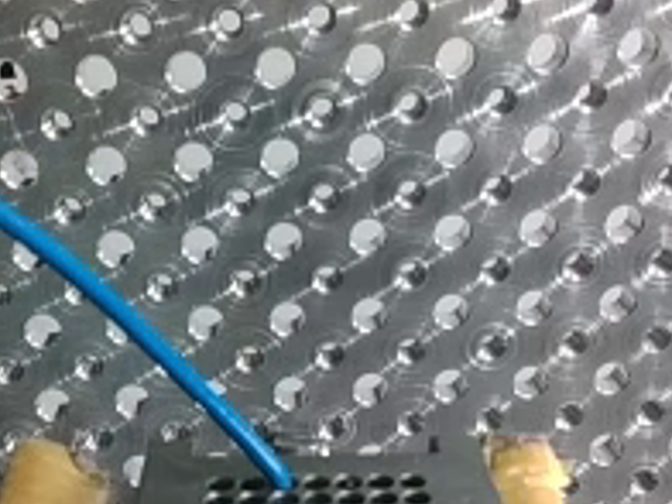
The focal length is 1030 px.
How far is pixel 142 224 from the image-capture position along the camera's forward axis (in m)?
0.254

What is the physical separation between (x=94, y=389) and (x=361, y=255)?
0.076m

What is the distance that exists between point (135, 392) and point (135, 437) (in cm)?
1.2

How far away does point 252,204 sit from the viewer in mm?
254

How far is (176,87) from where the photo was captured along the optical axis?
9.64 inches

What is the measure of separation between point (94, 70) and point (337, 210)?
0.067m

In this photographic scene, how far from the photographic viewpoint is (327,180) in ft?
0.834

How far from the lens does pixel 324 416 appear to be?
10.76 inches

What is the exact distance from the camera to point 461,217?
0.852 ft

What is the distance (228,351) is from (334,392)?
0.100ft

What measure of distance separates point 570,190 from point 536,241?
0.015 m

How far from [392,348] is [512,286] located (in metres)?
0.034

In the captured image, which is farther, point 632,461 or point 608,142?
point 632,461

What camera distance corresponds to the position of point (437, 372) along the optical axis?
0.271 m

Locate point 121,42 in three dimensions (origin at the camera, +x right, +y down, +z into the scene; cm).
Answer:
(-5.0, -4.8, 24.1)

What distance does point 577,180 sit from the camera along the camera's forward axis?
259mm

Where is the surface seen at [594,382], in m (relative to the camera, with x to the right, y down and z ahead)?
(0.068, 0.035, 0.276)

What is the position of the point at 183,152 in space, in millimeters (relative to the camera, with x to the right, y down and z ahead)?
(-37, -24, 249)

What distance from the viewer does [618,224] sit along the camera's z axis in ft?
0.863

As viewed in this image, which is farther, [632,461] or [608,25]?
[632,461]

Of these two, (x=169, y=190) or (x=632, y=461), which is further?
(x=632, y=461)
